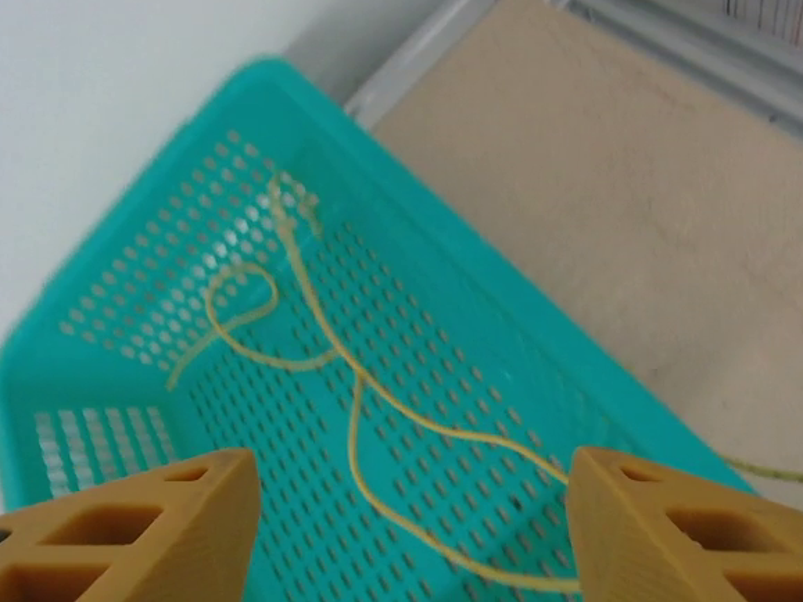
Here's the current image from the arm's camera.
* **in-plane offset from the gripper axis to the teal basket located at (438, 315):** 1cm right, then 9cm down
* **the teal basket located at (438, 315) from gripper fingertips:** 22cm
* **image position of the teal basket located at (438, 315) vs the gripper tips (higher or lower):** higher
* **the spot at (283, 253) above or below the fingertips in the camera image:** above
